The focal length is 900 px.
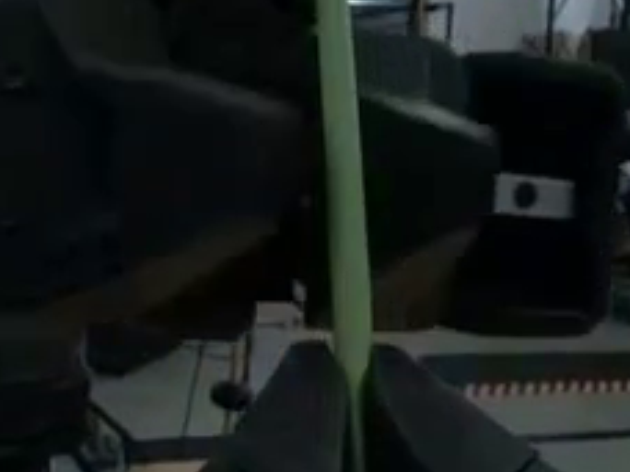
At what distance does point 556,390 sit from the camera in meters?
3.339

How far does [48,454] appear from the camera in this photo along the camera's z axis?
19.40 inches

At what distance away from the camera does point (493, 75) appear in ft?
0.684

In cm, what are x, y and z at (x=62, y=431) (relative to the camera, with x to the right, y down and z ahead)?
(-14.1, 10.9, 49.2)

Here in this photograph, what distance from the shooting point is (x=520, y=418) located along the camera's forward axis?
9.972 feet

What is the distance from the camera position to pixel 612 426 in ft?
9.962

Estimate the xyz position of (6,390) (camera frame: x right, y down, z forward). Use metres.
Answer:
(-0.164, 0.082, 0.467)

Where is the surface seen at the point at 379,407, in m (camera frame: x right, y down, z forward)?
(0.006, 0.016, 0.087)

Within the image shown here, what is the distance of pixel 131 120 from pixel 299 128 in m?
0.024

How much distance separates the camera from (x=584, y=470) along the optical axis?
8.790 feet

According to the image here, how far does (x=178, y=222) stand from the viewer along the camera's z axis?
0.418ft

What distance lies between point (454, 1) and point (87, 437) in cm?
537.4

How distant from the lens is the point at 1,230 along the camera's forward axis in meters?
0.147

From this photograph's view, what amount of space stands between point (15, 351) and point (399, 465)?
42.1 centimetres

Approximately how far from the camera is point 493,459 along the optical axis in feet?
0.244

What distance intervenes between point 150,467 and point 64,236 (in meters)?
0.532
